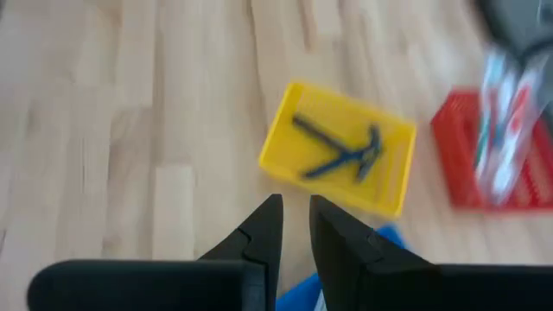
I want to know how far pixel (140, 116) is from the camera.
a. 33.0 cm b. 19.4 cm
a

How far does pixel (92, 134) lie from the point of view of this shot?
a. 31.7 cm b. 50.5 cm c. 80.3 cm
a

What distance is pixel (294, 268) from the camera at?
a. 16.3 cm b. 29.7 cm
b

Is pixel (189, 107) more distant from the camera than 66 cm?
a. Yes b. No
b

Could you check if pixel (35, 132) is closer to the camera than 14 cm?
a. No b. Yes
a

